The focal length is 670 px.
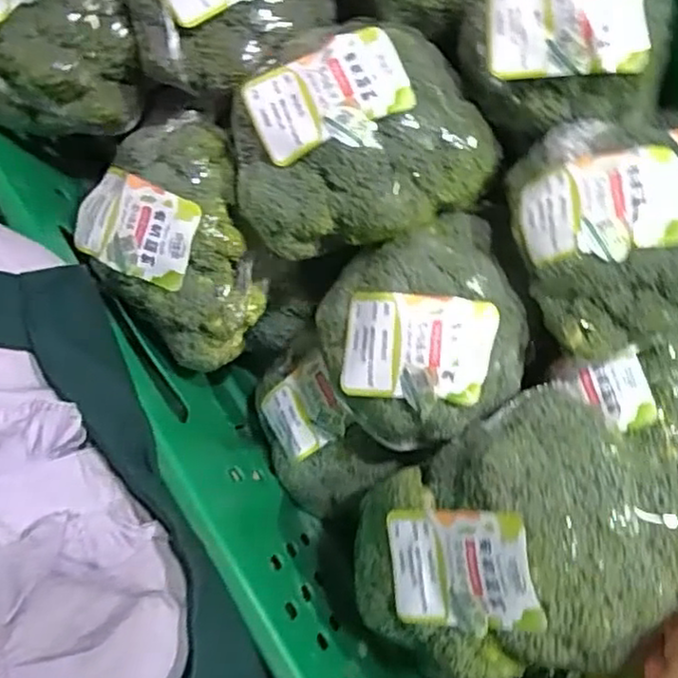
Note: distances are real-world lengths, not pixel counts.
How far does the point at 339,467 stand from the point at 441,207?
163 mm

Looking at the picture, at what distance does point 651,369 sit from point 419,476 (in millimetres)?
138

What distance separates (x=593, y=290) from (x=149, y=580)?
8.81 inches

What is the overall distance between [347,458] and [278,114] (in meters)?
0.20

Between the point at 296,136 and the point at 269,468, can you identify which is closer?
the point at 296,136

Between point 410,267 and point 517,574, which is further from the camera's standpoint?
point 410,267

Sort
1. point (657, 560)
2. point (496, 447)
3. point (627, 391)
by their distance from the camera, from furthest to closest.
point (627, 391), point (496, 447), point (657, 560)

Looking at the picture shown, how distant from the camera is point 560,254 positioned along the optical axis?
298 mm

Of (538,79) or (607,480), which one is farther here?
(538,79)

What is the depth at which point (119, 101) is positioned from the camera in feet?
1.32

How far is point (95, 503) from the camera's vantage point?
272 millimetres

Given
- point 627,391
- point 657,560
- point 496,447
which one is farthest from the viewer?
point 627,391

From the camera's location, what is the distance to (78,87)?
1.275 ft

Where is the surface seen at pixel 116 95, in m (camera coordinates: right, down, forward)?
(-0.130, -0.145, 0.402)

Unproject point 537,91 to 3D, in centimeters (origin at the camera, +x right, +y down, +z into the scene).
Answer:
(10.3, -12.8, 32.7)

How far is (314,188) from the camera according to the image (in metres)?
0.33

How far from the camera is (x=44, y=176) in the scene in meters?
0.41

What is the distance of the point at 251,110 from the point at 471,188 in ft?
0.39

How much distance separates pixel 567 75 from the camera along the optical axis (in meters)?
0.31

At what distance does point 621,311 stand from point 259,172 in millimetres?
188

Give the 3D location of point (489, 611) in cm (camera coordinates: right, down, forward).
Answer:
(6.6, 11.6, 29.3)

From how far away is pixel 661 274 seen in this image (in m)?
0.29

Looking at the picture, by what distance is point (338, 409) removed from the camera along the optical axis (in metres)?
0.39
